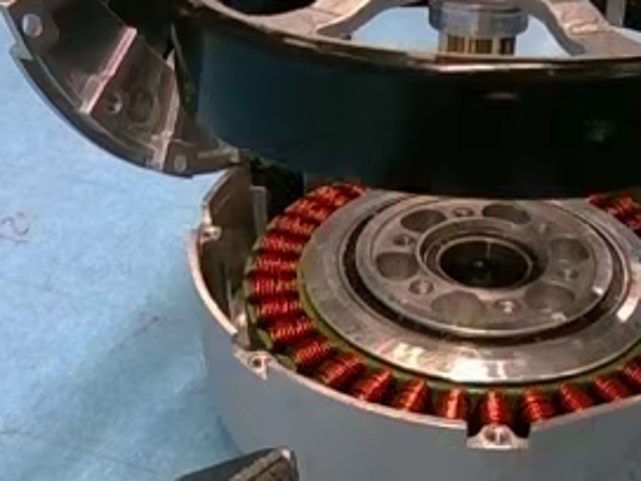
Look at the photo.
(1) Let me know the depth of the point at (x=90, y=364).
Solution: Somewhere near 6.9 inches.
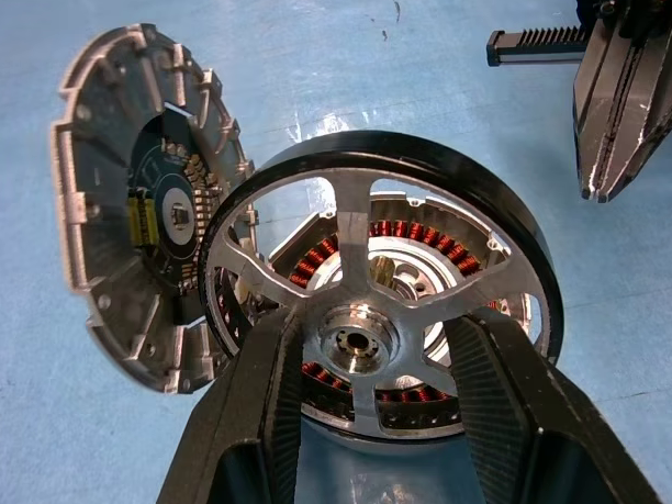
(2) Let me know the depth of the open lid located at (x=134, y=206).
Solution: Somewhere near 3.9 inches.
